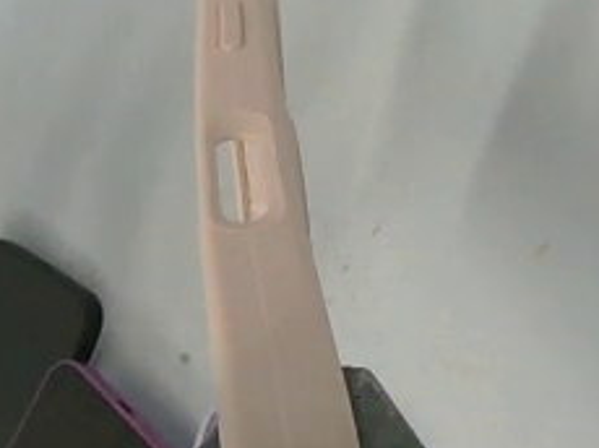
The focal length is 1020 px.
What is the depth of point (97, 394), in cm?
36.9
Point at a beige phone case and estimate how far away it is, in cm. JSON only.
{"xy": [261, 319], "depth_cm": 10.6}
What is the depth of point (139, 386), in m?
0.366
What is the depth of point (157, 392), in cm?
36.1
